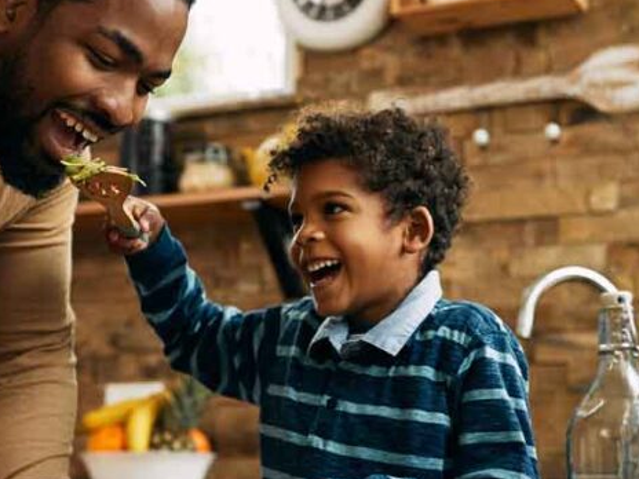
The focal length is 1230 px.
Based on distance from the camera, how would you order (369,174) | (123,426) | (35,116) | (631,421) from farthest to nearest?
(123,426) > (369,174) > (35,116) > (631,421)

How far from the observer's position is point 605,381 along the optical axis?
1071 millimetres

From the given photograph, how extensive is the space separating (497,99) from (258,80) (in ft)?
2.41

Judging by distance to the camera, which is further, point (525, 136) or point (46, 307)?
point (525, 136)

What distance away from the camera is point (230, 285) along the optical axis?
3.30 metres

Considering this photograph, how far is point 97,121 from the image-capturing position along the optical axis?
4.69 feet

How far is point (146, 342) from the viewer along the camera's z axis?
132 inches

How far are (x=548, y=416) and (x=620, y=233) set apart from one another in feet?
1.52

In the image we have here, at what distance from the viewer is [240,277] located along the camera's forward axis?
329 centimetres

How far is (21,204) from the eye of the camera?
1561 millimetres

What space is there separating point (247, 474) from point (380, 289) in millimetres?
1523

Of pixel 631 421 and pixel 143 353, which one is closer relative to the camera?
pixel 631 421

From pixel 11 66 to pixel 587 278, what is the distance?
1426 millimetres

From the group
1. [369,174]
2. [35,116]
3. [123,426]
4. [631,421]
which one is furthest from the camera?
[123,426]

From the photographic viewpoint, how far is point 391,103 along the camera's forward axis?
2.05m

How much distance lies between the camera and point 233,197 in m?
3.06

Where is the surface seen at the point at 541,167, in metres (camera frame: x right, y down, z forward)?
(0.54, -0.18, 3.03)

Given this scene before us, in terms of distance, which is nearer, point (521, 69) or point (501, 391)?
point (501, 391)

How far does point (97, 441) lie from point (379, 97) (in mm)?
1107

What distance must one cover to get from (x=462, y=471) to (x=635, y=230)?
1.54m

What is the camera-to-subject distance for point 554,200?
301 cm

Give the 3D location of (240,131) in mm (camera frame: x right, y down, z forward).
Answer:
(-216, -294, 3343)

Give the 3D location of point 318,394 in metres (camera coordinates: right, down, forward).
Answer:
(0.00, 0.21, 1.70)
